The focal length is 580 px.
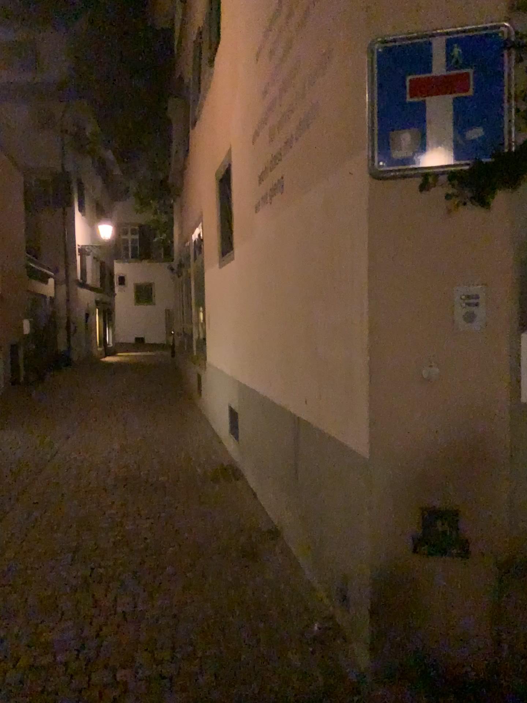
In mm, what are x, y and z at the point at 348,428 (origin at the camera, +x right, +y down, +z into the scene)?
(446, 437, 3018)

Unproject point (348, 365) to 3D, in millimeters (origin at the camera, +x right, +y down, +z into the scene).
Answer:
(440, 109, 2982)

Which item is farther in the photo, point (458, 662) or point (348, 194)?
point (348, 194)

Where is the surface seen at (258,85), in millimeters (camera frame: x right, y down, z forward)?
(-31, -1888, 4266)

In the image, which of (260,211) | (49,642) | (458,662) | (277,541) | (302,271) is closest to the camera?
(458,662)

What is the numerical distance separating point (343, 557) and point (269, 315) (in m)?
1.76

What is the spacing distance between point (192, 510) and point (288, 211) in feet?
8.07

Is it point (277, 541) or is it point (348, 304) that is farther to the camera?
point (277, 541)

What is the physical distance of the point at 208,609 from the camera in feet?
10.1

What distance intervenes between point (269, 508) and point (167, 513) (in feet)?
2.72

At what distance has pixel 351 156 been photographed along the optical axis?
2877 millimetres

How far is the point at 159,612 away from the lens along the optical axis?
3086 mm

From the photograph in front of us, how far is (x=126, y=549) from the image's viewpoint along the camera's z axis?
3955mm

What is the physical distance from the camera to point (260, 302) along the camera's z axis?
439 centimetres

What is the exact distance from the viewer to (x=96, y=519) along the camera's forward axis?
15.1 feet

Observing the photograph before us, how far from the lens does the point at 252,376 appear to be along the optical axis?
4.75 m

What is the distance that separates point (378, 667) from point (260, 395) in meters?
2.31

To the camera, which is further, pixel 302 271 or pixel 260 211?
pixel 260 211

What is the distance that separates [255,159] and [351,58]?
163 cm

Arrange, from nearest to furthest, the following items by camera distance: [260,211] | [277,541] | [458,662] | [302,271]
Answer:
[458,662] < [302,271] < [277,541] < [260,211]

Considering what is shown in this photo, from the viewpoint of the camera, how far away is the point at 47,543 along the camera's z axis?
4.12m

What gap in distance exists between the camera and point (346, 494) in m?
3.11

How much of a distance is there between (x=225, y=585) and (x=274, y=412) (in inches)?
48.7
